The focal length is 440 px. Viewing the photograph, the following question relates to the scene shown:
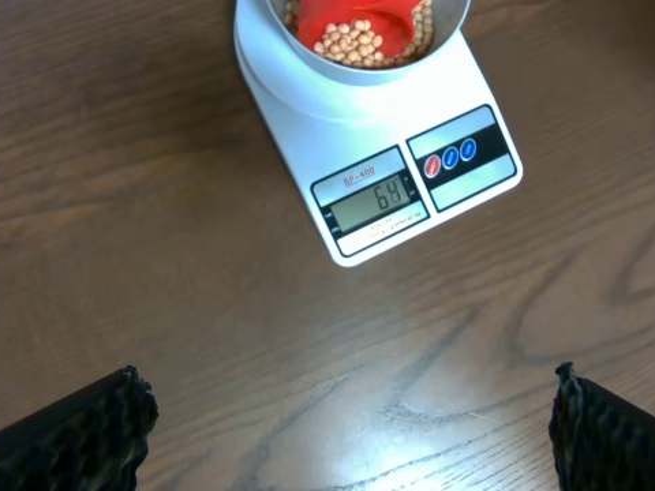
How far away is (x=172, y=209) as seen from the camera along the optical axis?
0.31 m

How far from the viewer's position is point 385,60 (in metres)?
0.27

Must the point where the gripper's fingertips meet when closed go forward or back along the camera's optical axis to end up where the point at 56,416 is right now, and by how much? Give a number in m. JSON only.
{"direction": "back", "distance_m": 0.021}

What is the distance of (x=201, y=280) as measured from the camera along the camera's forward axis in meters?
0.31

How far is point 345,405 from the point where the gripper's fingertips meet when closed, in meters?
0.23

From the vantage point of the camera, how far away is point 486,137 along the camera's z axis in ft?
1.00

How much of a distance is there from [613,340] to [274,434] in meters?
0.26

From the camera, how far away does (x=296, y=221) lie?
0.32m

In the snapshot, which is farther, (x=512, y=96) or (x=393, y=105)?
(x=512, y=96)

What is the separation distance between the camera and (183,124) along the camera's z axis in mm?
318

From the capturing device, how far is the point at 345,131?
0.30 m

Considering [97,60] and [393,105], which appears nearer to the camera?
[393,105]

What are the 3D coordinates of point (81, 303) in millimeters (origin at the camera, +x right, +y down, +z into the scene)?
(-164, 39, 306)

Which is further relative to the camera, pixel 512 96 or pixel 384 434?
pixel 512 96

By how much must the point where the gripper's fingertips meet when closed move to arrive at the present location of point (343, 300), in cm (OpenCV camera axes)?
(0.6, 0.5, 21.9)

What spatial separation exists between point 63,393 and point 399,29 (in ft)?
1.05

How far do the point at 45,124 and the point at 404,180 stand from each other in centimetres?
24.8

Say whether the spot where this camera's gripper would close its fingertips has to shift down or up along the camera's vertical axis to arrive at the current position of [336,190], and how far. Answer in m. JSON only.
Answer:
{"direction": "up", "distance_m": 0.071}

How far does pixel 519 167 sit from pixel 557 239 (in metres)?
0.07

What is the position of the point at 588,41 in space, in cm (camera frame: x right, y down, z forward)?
(20.8, -16.3, 33.7)

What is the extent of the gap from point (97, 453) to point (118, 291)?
24.3 cm

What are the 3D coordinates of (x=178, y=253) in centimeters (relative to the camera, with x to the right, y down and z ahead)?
(-10.2, 0.5, 31.1)

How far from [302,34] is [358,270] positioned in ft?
0.52

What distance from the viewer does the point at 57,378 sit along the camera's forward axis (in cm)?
30.2

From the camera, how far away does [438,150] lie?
0.996ft
